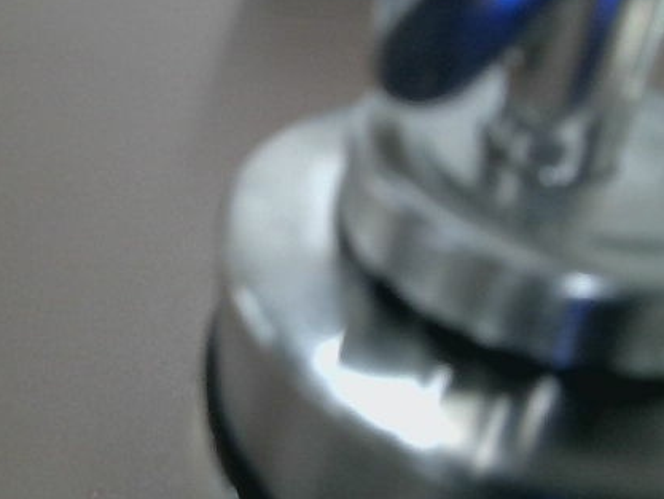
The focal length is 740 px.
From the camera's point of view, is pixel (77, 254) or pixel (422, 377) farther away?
pixel (77, 254)
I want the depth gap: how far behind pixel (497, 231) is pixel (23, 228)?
76 mm
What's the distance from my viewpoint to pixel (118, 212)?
305 mm
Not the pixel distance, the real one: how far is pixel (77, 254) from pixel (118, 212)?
29 mm
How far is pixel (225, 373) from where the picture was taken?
230 mm
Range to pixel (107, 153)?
334 mm
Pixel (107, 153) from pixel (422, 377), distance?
206 mm
